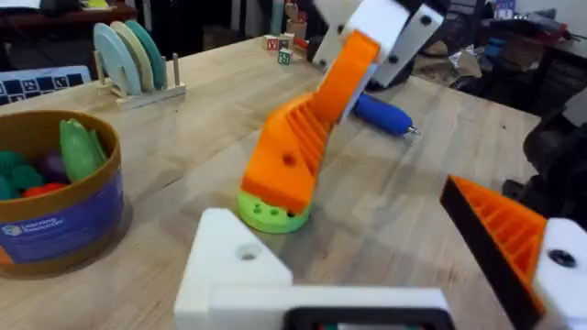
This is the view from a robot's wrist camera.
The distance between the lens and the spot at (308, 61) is 880 mm.
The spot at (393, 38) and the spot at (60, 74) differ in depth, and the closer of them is the spot at (393, 38).
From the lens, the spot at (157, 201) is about 390 mm away.
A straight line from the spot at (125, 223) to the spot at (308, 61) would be 661 mm long.
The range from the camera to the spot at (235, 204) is 406 mm.
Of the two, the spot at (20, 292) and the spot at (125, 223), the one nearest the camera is the spot at (20, 292).
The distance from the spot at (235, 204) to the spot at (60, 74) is 1318 mm.
